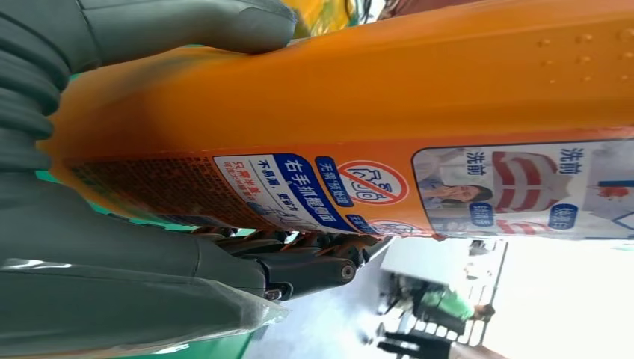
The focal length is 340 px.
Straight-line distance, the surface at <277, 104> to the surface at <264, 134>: 1.0 centimetres.
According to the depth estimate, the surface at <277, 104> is 9.4 centimetres from the camera.
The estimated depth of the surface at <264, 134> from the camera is 9.8 centimetres.
